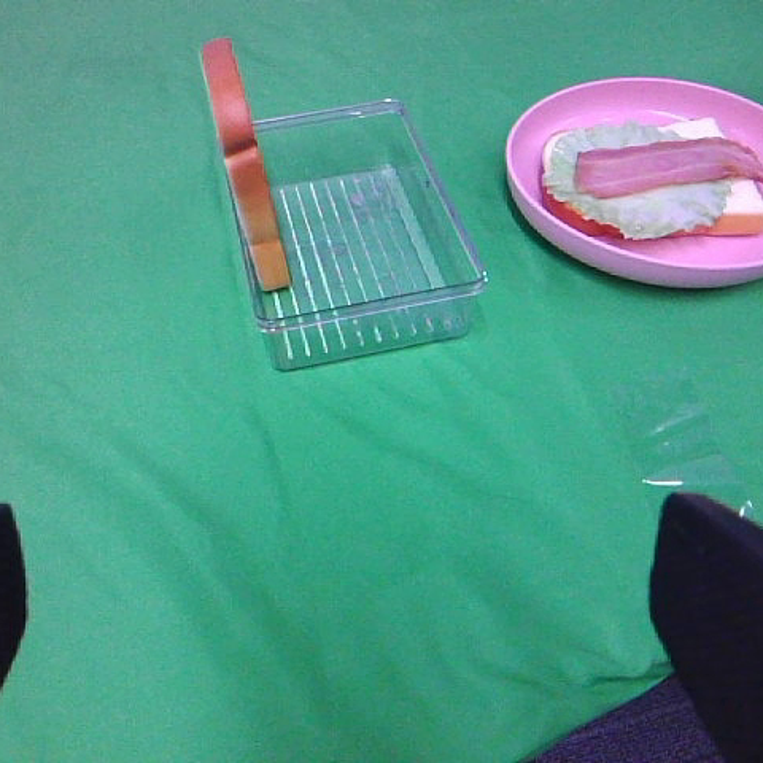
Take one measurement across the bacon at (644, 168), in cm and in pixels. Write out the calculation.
Real size ≈ 11.9 cm
Endpoints: (575, 175), (756, 157)
Apparent size = √((756 − 575)² + (175 − 157)²) = 182 px
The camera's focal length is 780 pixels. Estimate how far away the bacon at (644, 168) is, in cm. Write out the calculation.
Distance = focal length × real size / apparent size = 780 × 11.9 / 182 = 51.0 cm
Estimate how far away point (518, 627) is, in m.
0.360
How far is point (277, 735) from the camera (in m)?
0.334
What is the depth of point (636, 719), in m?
0.334
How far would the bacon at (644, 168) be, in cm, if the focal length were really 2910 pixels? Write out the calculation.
Distance = focal length × real size / apparent size = 2910 × 11.9 / 182 = 190.3 cm
